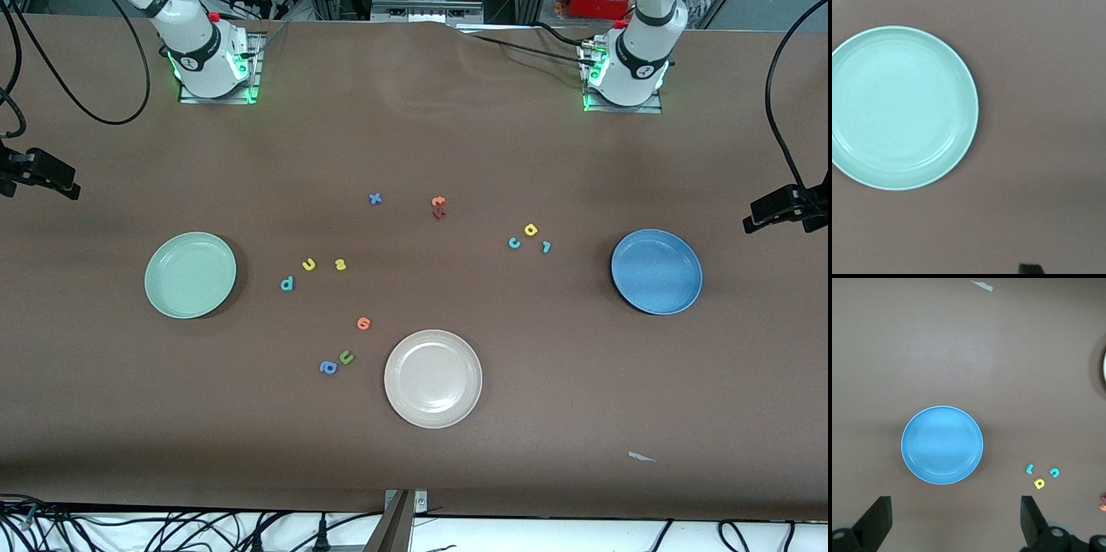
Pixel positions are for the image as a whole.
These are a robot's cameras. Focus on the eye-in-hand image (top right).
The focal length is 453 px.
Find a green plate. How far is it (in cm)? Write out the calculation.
Location: (895, 107)
Edges: (895, 26), (895, 190)
Span in the image = 190 − 26 = 164 px
Physical span ≈ 20.0 cm
Depth = focal length × physical span ÷ span in the image = 453 × 20.0 ÷ 164 = 55.2 cm
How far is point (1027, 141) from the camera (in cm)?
56.5
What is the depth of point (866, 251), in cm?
59.6
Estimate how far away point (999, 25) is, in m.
0.540
